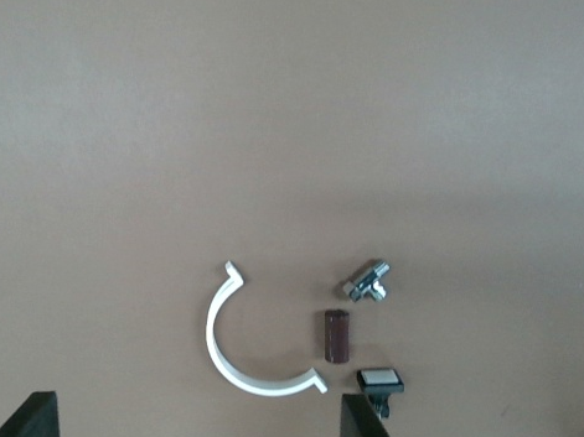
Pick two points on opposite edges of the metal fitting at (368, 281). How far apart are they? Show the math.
Physical size ≈ 4.1 cm
Opposite edges: (362, 272), (381, 300)
Size in pixels = sqrt((381 - 362)^2 + (300 - 272)^2) = 34 px
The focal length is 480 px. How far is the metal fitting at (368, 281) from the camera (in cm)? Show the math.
Depth = focal length * physical size / size in pixels = 480 * 4.1 / 34 = 57.9 cm
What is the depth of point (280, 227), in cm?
57.8
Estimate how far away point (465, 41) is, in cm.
53.9
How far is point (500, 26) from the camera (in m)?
0.536
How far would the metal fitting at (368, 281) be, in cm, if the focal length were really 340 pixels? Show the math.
Depth = focal length * physical size / size in pixels = 340 * 4.1 / 34 = 41.0 cm
